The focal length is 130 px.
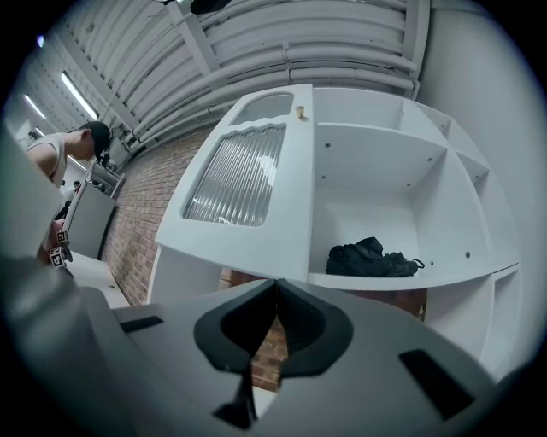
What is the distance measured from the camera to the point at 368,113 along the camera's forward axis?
38.8cm

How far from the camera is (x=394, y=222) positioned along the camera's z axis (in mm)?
344

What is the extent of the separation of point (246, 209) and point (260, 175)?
0.07m

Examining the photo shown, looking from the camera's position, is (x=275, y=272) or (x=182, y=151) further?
(x=182, y=151)

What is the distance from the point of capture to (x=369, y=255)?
0.26 metres

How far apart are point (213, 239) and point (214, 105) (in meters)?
1.53

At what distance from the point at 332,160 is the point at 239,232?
327 millimetres

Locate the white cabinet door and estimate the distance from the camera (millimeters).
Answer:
(244,192), 207 millimeters

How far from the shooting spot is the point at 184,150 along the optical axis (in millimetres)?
1022

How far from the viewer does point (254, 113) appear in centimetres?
33.4

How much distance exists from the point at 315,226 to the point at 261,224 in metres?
0.27

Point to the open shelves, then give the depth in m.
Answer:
[390, 153], 0.258 m

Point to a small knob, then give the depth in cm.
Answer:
(300,110), 23.5 cm

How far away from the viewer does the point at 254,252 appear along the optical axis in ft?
0.50

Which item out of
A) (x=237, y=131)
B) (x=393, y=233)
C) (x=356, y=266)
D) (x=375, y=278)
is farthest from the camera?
(x=393, y=233)

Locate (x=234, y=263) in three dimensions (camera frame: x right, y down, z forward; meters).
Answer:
(-0.053, 0.059, 0.153)

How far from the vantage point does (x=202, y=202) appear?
22.1 centimetres

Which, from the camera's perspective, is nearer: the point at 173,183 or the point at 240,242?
the point at 240,242

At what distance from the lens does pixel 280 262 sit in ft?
0.46

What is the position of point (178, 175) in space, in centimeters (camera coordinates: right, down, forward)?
(-77.8, -32.7, 85.3)
